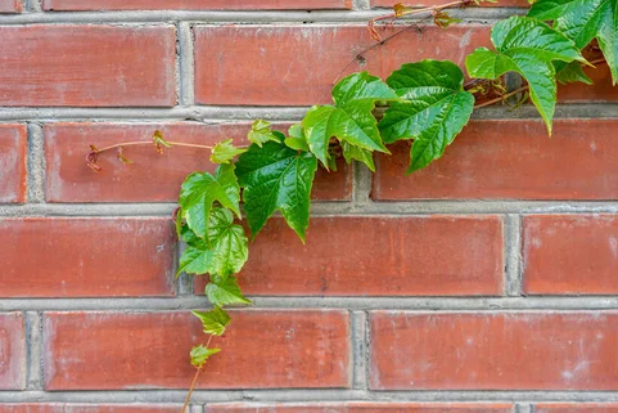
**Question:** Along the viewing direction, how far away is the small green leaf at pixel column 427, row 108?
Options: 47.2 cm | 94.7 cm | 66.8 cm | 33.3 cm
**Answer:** 66.8 cm

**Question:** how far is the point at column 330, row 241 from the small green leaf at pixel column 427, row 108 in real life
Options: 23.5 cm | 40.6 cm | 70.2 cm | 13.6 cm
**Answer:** 13.6 cm

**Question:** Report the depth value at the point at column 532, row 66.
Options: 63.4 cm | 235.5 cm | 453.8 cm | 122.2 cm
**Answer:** 63.4 cm

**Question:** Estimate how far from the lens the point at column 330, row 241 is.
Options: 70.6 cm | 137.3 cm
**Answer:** 70.6 cm

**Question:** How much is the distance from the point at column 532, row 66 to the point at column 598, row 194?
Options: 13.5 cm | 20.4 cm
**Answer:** 13.5 cm

